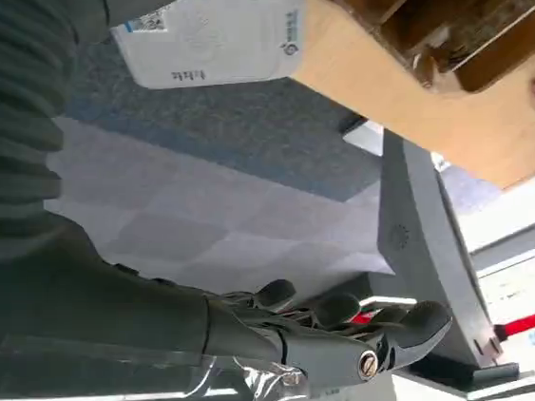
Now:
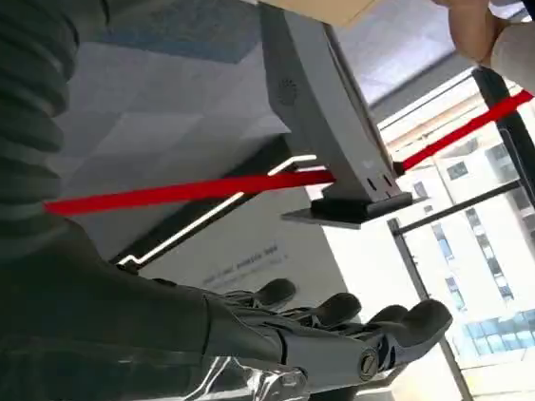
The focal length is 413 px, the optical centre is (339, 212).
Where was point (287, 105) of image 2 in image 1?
[398, 249]
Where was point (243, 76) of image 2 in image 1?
[346, 214]
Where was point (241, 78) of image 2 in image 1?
[344, 215]
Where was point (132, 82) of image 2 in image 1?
[249, 205]
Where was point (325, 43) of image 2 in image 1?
[438, 196]
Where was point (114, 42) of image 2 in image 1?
[247, 170]
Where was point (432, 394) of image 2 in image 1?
out of view
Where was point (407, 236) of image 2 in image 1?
out of view
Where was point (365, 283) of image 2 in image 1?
out of view
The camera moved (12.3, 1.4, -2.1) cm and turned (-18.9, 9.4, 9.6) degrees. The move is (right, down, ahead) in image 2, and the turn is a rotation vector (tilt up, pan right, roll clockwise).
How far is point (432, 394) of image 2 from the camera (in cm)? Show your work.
In image 1: out of view, so can't triangulate
Estimated depth ≈ 367.7 cm
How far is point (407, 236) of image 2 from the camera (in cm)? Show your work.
In image 1: out of view, so can't triangulate
Estimated depth ≈ 427.6 cm
